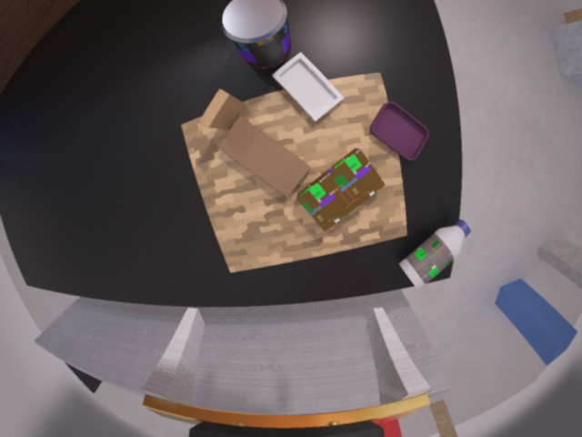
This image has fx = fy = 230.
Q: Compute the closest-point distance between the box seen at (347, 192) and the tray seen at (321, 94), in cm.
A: around 6.7 centimetres
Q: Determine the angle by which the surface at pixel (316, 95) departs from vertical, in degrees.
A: around 90 deg
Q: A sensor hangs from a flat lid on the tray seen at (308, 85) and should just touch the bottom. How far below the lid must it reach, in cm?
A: around 0.9 centimetres
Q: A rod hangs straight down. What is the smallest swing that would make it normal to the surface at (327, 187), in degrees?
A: around 0 deg
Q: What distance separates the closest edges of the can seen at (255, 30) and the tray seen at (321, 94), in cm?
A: around 0.8 centimetres
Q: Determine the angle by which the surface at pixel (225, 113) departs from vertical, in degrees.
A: around 0 deg
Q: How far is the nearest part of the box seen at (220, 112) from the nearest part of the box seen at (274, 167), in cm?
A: around 0.8 centimetres
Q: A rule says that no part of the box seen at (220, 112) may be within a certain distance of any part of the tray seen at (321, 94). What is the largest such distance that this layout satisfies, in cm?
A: around 5.8 centimetres
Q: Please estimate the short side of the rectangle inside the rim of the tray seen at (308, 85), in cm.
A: around 4.1 centimetres
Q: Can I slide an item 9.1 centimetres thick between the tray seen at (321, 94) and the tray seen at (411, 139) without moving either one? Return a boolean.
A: false
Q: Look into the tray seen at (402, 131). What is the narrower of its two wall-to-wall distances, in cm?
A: around 5.6 centimetres
